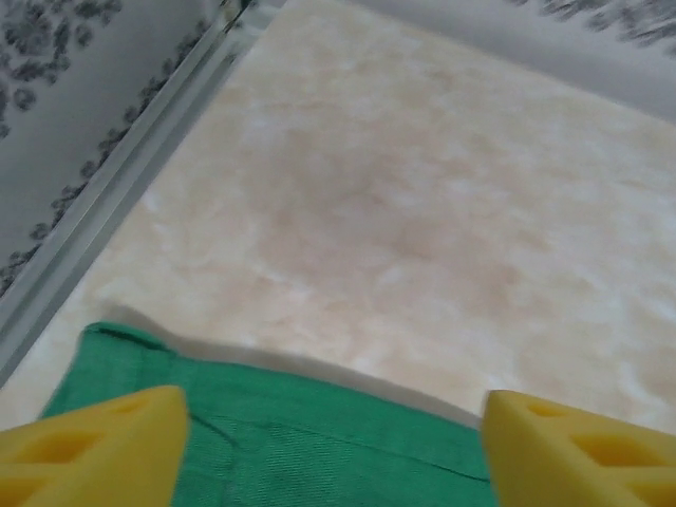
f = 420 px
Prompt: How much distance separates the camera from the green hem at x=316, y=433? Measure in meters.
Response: 0.223 meters.

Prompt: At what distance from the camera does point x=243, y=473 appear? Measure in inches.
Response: 8.5 inches.

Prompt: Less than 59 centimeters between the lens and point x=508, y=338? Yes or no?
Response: Yes.

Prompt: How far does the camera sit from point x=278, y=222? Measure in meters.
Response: 0.275 meters.

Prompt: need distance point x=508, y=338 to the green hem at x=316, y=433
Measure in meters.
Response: 0.128 meters.

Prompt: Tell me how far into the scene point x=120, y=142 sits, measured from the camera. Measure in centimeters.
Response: 34.5 centimeters.

